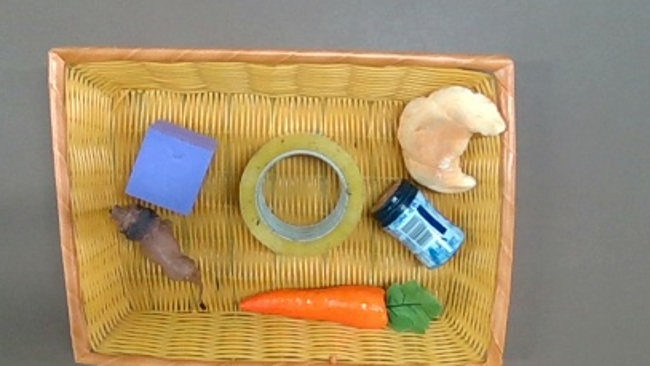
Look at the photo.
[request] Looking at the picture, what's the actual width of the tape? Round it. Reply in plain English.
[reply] About 11 cm.
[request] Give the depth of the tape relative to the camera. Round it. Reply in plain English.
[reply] Its depth is about 56 cm.
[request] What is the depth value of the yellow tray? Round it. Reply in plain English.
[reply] It's 60 cm away.
